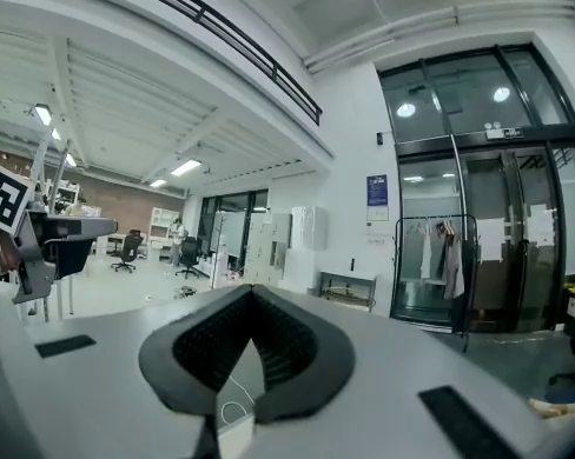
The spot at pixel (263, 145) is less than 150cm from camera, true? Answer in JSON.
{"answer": false}

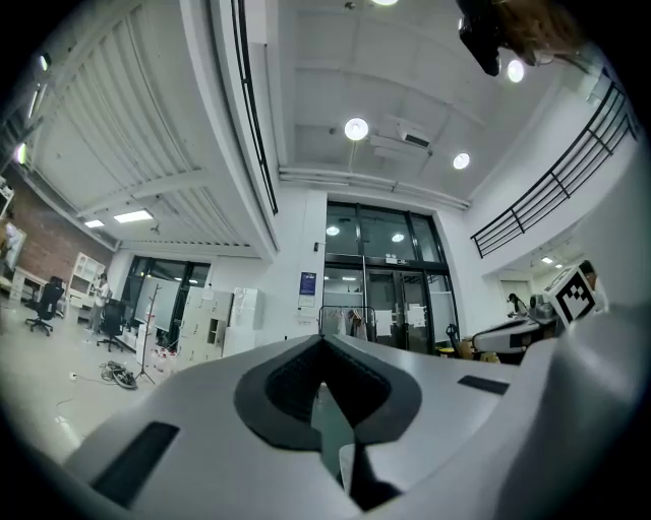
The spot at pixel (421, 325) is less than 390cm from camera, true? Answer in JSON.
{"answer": true}

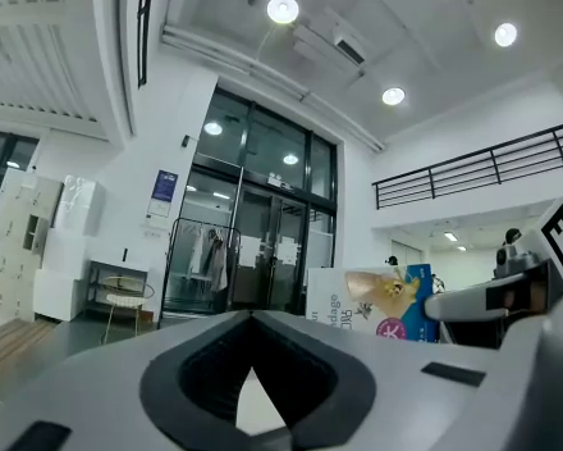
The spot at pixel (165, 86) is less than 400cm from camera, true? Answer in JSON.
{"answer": true}

